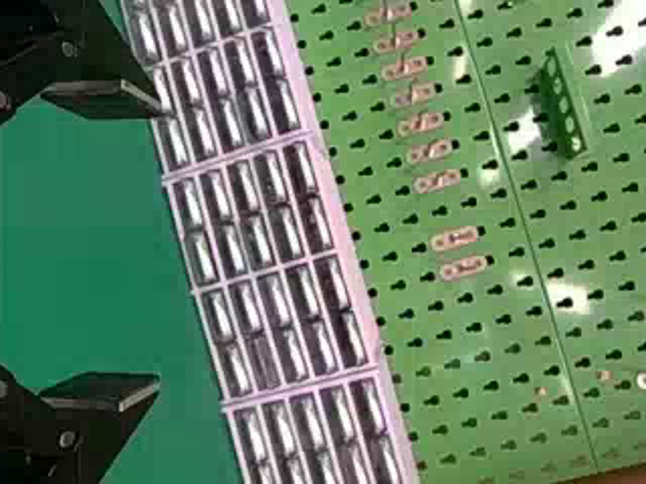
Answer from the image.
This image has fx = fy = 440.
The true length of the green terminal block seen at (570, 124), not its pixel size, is 16.3 cm.
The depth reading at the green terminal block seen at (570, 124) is 65.7 cm.
